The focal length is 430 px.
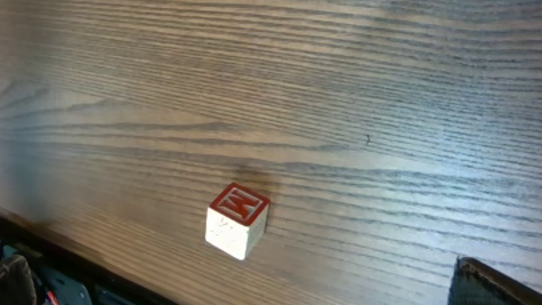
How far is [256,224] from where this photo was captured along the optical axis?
27.4 centimetres

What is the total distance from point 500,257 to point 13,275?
0.220 meters

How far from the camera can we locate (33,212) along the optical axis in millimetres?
474

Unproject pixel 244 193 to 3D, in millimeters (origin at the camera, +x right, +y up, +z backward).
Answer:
(-18, -26, -285)

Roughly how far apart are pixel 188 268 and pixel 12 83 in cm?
22.9

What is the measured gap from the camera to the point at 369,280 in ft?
0.909

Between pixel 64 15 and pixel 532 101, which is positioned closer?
pixel 532 101

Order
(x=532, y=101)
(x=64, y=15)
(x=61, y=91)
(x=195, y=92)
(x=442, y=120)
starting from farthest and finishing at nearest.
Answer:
(x=61, y=91)
(x=64, y=15)
(x=195, y=92)
(x=442, y=120)
(x=532, y=101)

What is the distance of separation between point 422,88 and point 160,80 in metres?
0.164

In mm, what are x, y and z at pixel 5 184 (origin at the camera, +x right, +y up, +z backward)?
(-307, -37, -479)

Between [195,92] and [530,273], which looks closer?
[530,273]

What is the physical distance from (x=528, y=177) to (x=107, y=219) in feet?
1.108

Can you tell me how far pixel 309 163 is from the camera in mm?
255

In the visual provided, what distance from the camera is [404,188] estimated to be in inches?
9.22

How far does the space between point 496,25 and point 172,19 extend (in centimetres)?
16.9

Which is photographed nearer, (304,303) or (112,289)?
(304,303)

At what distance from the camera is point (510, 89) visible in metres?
0.187

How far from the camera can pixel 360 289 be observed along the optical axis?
28.5 centimetres

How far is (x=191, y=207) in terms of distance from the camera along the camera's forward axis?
1.078 feet

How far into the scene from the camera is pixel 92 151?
0.359 m

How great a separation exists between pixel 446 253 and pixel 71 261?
38.5 centimetres

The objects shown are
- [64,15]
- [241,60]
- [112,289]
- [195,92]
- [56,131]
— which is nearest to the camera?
[241,60]

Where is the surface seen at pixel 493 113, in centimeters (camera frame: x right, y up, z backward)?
(9.7, 1.7, -19.5)
